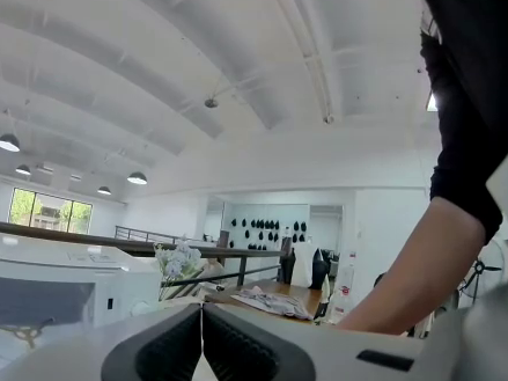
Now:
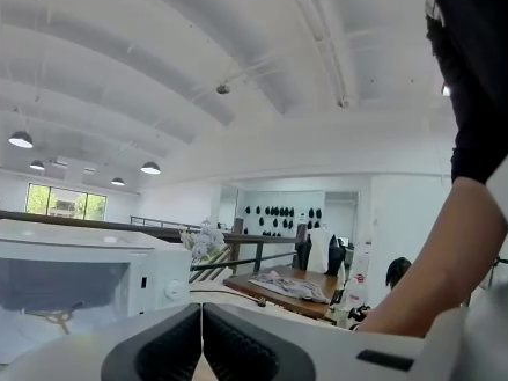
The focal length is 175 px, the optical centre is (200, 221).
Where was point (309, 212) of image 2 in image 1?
[294, 225]
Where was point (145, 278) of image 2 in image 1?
[111, 299]
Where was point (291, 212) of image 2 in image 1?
[276, 225]
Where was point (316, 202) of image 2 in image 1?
[301, 215]
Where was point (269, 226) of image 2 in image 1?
[254, 239]
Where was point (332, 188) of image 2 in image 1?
[317, 201]
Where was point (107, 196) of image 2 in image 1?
[92, 204]
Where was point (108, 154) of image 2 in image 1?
[95, 162]
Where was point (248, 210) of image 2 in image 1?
[234, 222]
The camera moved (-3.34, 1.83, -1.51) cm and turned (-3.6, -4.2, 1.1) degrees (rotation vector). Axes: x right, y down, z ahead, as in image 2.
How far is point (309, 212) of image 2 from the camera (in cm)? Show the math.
In image 1: (294, 225)
Lens distortion: too large to triangulate
Depth by eye ≈ 409.2 cm
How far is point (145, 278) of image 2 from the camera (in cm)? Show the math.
In image 1: (111, 299)
Lens distortion: too large to triangulate
Depth by eye ≈ 33.5 cm
